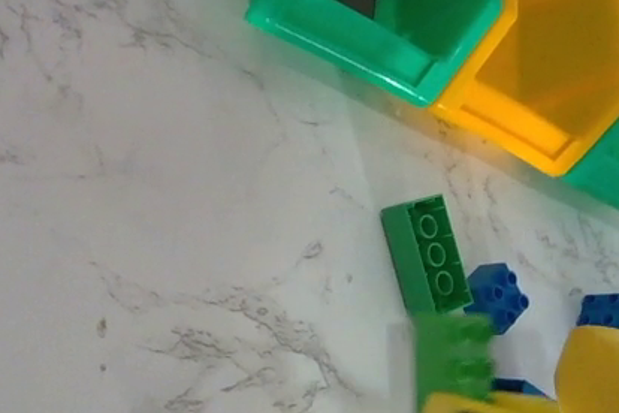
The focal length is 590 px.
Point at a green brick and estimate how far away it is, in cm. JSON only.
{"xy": [417, 229], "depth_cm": 32.1}
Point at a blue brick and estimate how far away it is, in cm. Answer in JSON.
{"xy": [510, 382], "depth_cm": 33.0}
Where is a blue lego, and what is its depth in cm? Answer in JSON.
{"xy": [497, 297], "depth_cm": 34.0}
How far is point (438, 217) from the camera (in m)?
0.335
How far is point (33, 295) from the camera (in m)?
0.236
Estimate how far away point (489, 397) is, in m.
0.264
